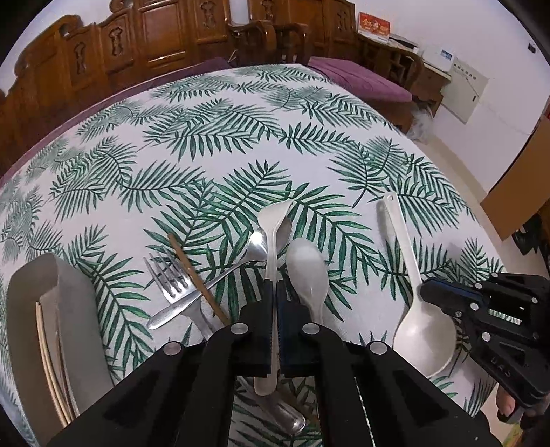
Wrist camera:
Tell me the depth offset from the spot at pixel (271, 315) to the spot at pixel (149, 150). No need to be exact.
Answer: 160 millimeters
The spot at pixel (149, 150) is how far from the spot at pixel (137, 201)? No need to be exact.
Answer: 96 millimeters
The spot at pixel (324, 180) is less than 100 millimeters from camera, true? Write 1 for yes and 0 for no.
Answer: 0
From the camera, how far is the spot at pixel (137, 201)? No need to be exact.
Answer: 203 millimeters
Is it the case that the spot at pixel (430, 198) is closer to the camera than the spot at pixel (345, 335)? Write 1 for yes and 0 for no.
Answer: 0
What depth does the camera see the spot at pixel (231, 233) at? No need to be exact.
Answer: 188 millimeters
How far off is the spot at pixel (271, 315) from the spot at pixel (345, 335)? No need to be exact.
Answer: 88 millimeters
